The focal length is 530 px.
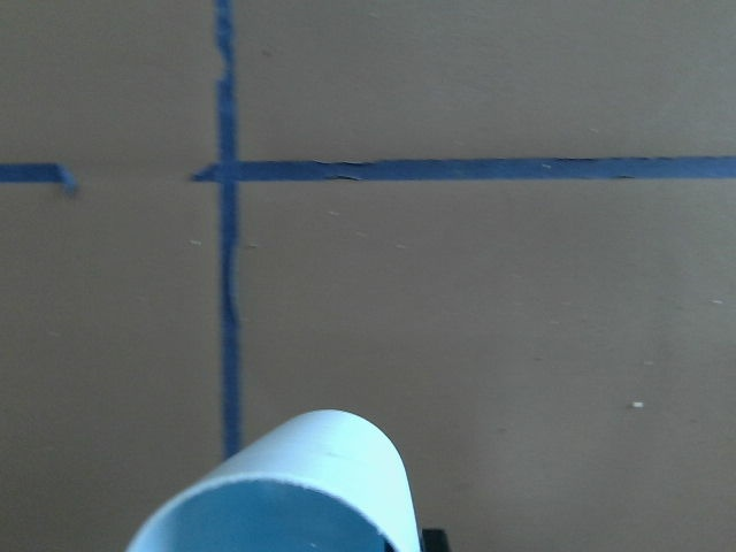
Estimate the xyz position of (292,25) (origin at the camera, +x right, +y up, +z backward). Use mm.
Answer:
(-38, 123, -263)

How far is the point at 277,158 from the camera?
0.265 m

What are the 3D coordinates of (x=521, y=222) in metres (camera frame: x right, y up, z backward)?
(0.073, 0.025, -0.254)

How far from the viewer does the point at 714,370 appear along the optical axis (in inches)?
9.76

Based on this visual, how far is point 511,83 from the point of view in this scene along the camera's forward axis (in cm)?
25.4

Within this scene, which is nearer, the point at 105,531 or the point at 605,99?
the point at 605,99

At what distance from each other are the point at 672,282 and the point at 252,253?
0.662 feet

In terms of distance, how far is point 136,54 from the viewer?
0.888ft

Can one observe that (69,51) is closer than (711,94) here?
No

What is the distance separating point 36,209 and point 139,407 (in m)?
0.117

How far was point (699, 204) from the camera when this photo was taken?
0.247 meters

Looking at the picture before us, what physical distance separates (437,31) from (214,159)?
0.126m

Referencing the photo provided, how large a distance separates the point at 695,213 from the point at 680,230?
1.0 centimetres

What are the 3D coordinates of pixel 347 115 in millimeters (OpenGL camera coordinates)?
(-11, 78, -261)

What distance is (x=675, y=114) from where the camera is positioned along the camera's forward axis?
247 mm

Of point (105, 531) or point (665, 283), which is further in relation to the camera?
point (105, 531)

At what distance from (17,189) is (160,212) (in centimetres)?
7.9

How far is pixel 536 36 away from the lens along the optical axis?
0.252m

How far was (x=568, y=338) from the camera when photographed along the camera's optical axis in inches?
9.99

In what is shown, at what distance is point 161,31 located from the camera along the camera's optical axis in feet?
0.883

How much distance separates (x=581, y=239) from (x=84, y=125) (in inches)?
10.06
